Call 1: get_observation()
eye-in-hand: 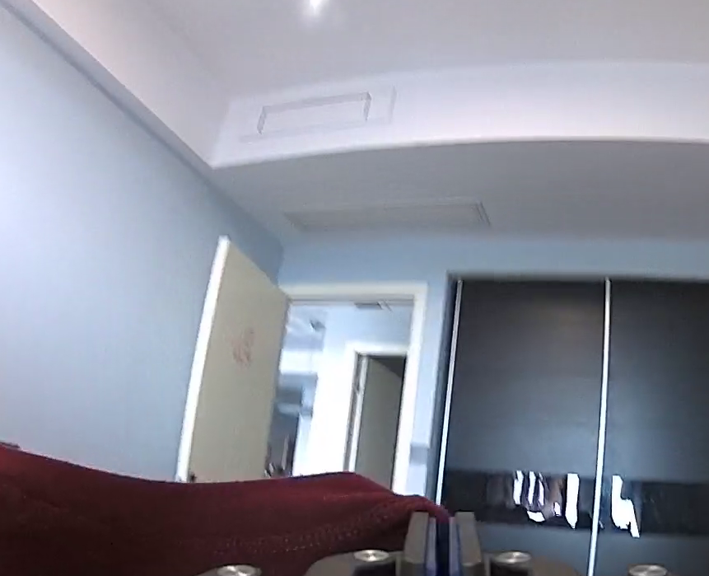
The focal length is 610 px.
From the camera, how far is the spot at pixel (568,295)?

9.5 ft

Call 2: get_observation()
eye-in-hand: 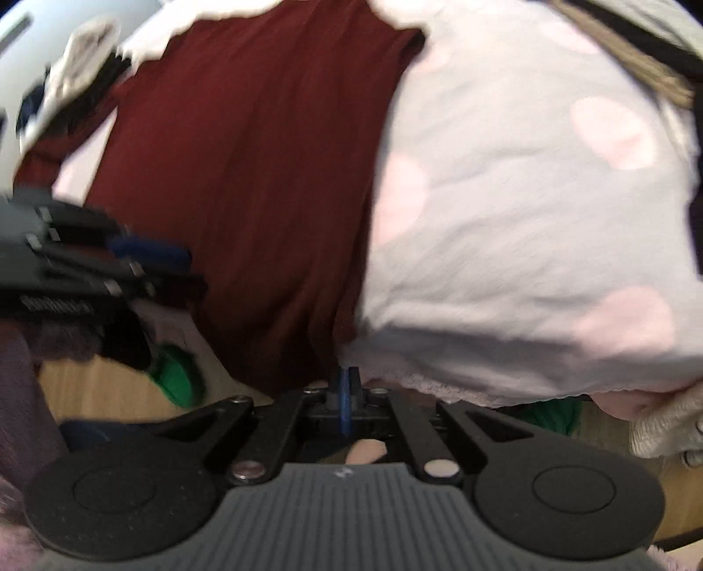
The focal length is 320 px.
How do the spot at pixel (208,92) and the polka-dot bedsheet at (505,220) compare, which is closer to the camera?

The polka-dot bedsheet at (505,220)

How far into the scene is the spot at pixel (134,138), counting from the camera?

0.9 ft

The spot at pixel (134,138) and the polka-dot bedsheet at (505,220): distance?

1.2 ft

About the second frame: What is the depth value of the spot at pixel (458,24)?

0.7 ft

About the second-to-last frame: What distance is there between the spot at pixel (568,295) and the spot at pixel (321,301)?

4.3 ft

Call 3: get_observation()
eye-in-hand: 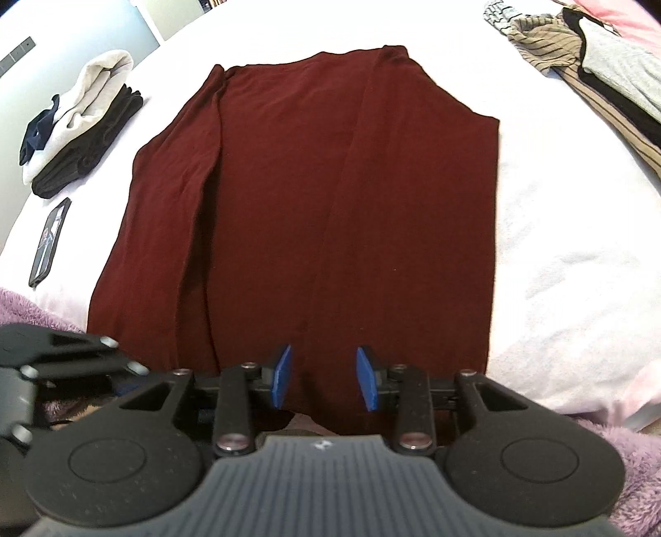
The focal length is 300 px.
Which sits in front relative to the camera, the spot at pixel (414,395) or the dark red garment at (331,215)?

The spot at pixel (414,395)

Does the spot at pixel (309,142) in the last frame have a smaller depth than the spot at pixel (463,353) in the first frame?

Yes

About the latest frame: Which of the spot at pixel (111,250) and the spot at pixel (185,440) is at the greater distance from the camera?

The spot at pixel (111,250)

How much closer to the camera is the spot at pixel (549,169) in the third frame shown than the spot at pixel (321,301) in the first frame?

10.4 ft

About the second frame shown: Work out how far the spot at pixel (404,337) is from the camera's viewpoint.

0.6 ft

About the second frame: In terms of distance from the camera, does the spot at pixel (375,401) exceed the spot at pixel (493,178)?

No

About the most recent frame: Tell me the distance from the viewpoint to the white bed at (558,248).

0.6 ft

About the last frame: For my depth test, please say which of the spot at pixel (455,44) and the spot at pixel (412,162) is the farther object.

The spot at pixel (455,44)

